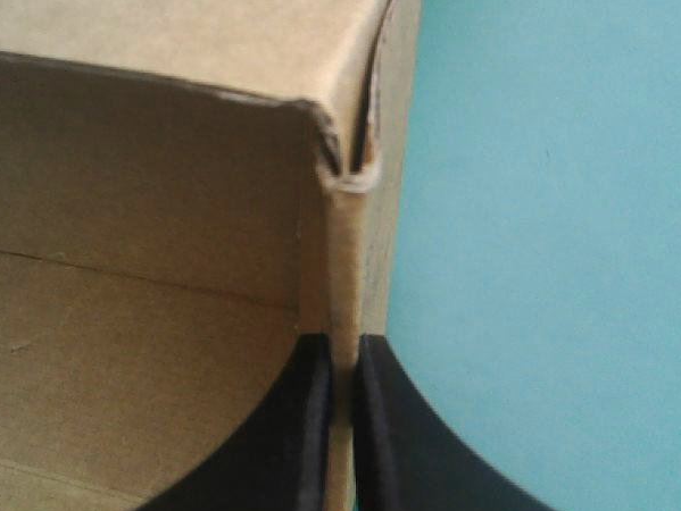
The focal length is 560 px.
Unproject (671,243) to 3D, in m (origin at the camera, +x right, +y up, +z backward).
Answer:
(0.178, 0.007, -0.307)

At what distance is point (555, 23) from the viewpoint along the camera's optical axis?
1.155ft

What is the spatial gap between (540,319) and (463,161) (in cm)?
9.9

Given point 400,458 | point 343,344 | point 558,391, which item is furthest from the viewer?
point 558,391

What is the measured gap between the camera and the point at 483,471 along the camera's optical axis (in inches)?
2.88

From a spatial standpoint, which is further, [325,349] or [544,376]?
[544,376]

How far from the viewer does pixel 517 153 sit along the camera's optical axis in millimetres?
328

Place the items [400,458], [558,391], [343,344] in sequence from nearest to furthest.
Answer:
[400,458] < [343,344] < [558,391]

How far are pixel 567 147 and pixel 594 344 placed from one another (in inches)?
4.50

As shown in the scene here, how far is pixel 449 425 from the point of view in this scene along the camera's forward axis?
0.931 feet

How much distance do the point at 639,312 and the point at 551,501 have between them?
10.5cm

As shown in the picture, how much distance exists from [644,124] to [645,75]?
0.113ft

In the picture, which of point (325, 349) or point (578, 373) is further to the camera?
point (578, 373)

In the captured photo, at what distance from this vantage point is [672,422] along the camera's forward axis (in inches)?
11.04

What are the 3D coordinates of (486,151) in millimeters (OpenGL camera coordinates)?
(86, 61, -329)

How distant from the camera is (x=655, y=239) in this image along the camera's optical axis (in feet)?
1.012

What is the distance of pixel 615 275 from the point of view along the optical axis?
0.994 feet

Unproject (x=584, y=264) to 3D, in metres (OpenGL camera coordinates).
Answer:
(0.131, -0.004, -0.306)

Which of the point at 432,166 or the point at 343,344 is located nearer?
the point at 343,344

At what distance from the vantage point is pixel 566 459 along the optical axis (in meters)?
0.277

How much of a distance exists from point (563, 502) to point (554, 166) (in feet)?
0.577

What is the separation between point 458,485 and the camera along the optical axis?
2.73 inches

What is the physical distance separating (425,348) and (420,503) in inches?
9.23
